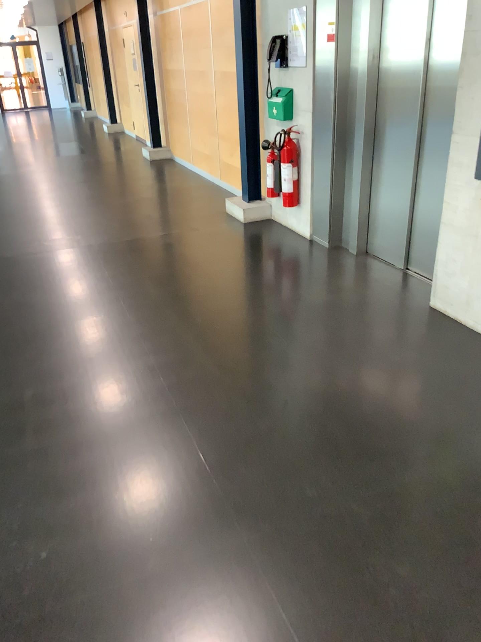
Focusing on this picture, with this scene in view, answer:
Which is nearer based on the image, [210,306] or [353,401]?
[353,401]

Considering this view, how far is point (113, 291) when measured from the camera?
12.7ft

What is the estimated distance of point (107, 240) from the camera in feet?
16.1

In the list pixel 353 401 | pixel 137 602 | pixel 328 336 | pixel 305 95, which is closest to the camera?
pixel 137 602

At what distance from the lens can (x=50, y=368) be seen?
293 cm

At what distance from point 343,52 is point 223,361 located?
8.19ft

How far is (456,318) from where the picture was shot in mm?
3186

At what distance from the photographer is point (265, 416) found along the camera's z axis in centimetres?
247

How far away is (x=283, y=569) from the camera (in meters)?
1.73

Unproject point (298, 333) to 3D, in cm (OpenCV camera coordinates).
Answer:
(35, 12, 318)

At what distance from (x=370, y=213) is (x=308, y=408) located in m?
2.22

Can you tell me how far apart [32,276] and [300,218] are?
2285 millimetres

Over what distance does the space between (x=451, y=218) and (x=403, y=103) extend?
1025 mm

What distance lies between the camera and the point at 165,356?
3006 mm

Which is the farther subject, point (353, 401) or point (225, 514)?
point (353, 401)

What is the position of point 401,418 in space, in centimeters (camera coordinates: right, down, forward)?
(72, 47, 239)

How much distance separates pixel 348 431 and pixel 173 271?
2271mm

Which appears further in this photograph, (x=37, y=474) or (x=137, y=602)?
(x=37, y=474)

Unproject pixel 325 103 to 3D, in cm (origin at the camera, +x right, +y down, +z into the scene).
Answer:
(65, -159, 402)

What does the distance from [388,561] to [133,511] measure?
91 centimetres

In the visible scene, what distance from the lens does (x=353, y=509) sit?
194 centimetres

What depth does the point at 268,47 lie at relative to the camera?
4.55 m

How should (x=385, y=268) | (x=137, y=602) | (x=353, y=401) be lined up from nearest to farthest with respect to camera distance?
(x=137, y=602)
(x=353, y=401)
(x=385, y=268)
